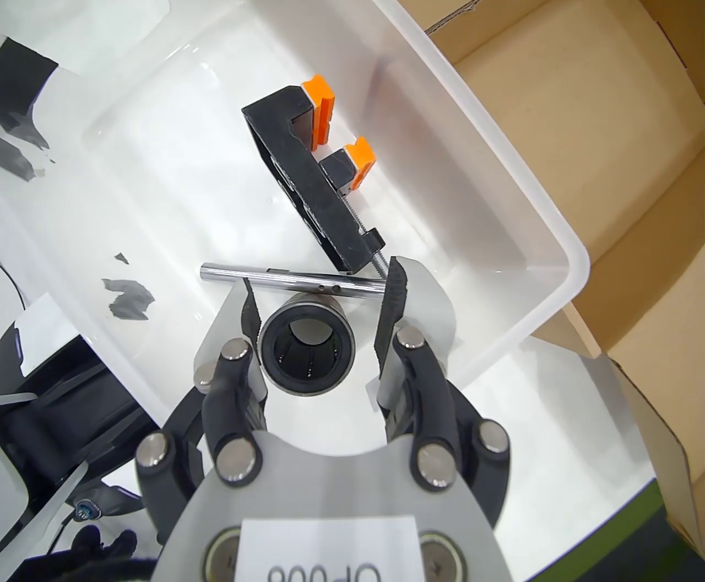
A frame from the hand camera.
How far is the steel rod located at (286, 278) from where the picture was taken? -> 191 millimeters
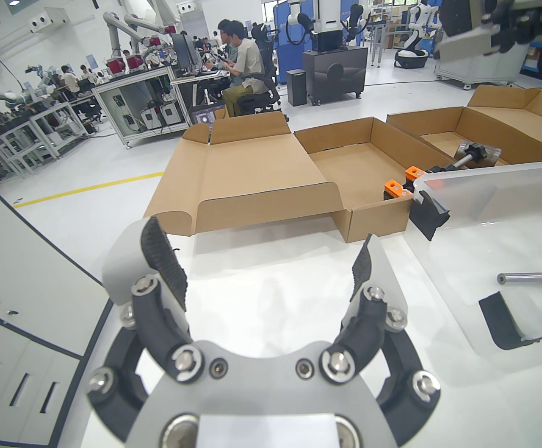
How far is the spot at pixel (452, 380) from where the picture was taken? -> 180 millimeters
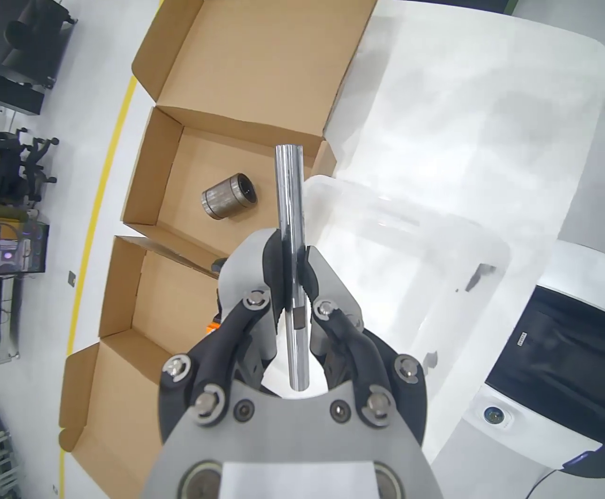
How far is the cardboard box located at (156, 175) from where the picture was taken? -> 410 millimeters
